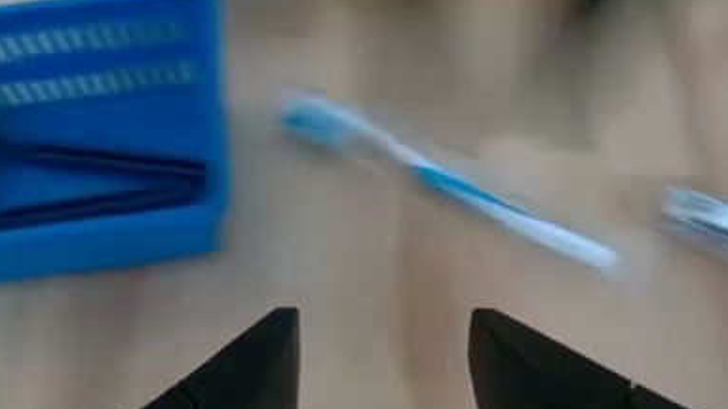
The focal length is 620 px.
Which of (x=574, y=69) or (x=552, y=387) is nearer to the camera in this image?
(x=552, y=387)

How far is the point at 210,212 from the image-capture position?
21.2 centimetres

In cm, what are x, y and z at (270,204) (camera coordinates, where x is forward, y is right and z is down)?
(27.5, -4.2, 0.0)

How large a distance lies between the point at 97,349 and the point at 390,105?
17.2cm

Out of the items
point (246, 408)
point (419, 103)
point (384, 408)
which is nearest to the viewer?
point (246, 408)

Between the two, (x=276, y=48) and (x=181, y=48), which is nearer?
(x=181, y=48)

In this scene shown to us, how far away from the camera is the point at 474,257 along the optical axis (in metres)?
0.264

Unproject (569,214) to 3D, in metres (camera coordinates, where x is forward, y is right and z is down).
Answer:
(0.275, 0.090, 0.004)

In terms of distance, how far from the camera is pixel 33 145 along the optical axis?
280 millimetres

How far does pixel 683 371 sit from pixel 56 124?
29.6 centimetres

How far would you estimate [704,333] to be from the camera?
25.0cm

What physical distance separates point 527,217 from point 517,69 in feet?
0.284

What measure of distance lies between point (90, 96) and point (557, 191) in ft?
0.736

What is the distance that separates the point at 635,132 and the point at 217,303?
20.7cm

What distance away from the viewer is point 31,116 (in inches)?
11.47

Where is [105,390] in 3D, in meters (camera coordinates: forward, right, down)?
(0.234, -0.102, 0.073)

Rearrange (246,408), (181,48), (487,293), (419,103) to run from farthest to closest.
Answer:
(419,103)
(181,48)
(487,293)
(246,408)

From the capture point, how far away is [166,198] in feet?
0.885

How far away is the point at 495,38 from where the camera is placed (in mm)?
324

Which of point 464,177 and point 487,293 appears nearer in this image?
point 487,293

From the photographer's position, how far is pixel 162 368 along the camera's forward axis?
23.9 centimetres

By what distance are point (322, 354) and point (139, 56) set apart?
159 mm

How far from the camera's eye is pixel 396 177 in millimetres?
283
